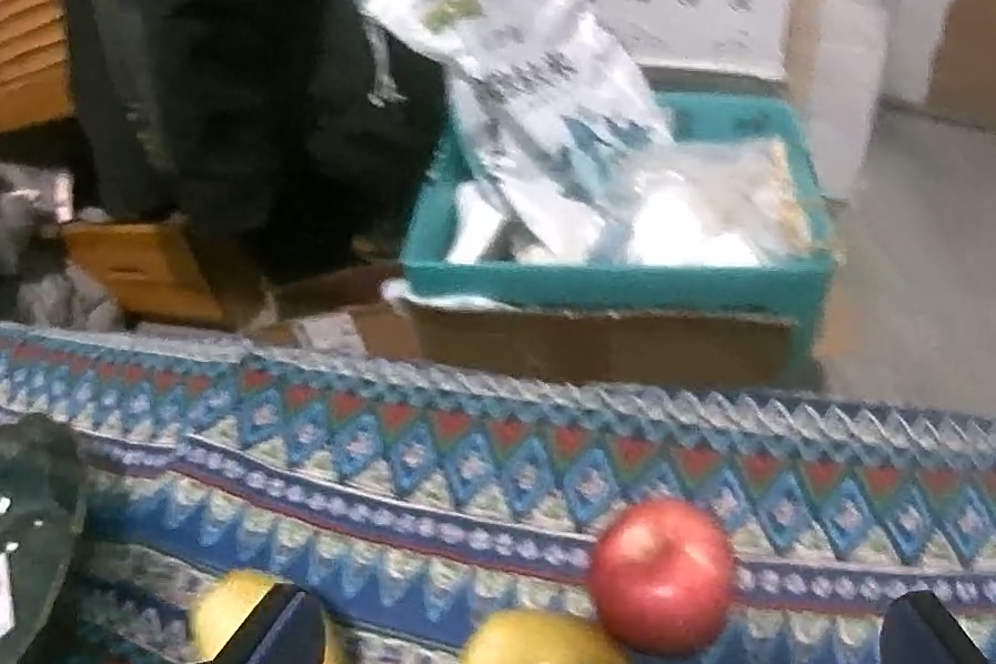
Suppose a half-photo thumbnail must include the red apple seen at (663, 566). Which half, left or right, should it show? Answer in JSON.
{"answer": "right"}

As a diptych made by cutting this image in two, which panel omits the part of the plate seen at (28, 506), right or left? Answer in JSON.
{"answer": "right"}

